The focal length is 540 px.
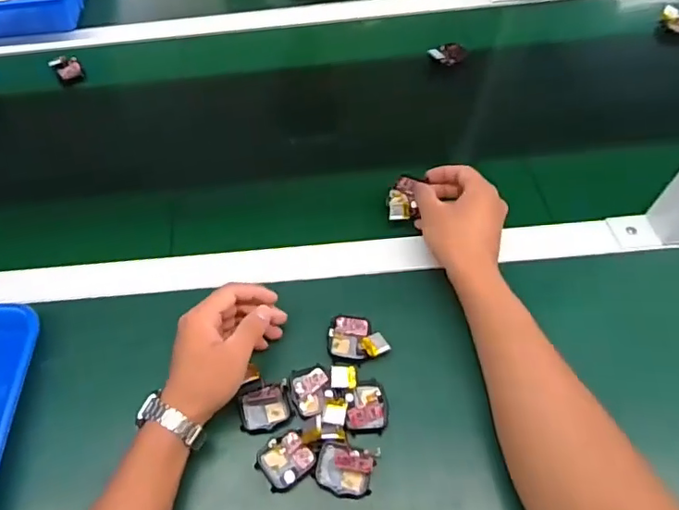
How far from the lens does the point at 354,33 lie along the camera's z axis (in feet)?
4.479

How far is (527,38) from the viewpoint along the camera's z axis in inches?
34.00

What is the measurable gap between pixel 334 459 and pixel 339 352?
3.71 inches

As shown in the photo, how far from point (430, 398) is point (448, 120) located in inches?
36.00

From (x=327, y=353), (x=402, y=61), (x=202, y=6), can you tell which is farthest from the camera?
(x=402, y=61)

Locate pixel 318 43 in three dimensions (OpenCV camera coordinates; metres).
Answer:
(-0.057, -0.530, 1.356)

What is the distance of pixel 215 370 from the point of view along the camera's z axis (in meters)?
0.440

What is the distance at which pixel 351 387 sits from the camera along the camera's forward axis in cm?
48.3

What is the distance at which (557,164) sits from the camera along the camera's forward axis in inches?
28.91

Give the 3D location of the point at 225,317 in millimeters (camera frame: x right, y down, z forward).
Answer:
(-101, 55, 469)

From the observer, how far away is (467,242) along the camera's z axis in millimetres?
506

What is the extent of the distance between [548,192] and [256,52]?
83.9 centimetres

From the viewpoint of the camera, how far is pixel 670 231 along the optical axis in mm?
575

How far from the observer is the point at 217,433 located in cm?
46.0

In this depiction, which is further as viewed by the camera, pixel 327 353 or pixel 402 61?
pixel 402 61

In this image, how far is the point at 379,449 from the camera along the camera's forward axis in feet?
1.505

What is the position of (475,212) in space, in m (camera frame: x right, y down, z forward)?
(0.121, -0.039, 0.516)

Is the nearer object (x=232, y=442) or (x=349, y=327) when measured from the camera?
(x=232, y=442)

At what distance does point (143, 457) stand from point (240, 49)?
3.577 feet

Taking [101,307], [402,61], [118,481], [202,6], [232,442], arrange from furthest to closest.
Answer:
[402,61] > [202,6] > [101,307] > [232,442] > [118,481]

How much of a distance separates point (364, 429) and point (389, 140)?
2.986ft

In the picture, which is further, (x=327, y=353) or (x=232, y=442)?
(x=327, y=353)

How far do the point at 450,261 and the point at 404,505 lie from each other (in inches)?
8.22
